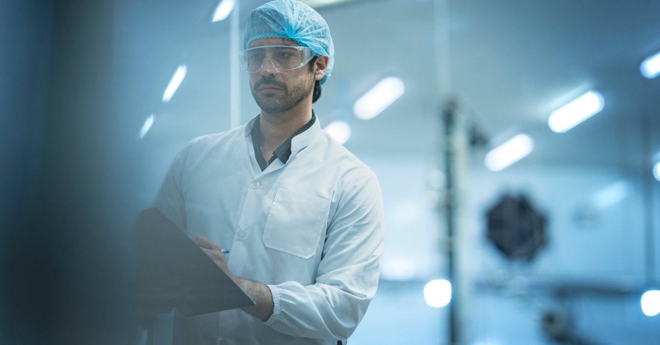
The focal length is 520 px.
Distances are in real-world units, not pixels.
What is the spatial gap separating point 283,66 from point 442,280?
7.76ft

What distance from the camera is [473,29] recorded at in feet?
9.66

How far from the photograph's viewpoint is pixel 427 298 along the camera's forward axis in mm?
3076

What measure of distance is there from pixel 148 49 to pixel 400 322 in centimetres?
193

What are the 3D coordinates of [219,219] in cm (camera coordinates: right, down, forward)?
(-23, 10, 106)

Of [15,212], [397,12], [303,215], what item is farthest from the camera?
[397,12]

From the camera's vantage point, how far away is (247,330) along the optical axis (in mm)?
1047

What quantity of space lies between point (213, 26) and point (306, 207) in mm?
449

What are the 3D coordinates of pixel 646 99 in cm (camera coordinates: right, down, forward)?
(188, -44, 306)

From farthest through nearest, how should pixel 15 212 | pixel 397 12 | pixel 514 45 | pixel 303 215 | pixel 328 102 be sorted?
pixel 514 45 > pixel 397 12 > pixel 328 102 > pixel 303 215 > pixel 15 212

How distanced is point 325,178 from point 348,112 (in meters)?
0.75

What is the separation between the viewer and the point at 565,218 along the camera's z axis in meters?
3.15

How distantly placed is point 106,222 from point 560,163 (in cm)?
288

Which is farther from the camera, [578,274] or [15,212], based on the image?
[578,274]

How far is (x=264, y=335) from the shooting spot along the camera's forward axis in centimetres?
105

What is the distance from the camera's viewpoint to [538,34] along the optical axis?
297 cm

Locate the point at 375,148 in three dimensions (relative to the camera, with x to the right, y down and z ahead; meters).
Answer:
(0.23, -0.12, 2.59)

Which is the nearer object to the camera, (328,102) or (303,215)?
(303,215)

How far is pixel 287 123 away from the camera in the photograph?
44.6 inches

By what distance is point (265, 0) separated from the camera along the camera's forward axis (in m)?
1.25

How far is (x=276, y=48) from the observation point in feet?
3.49

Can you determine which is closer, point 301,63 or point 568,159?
point 301,63

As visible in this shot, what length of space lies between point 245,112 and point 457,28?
2137mm
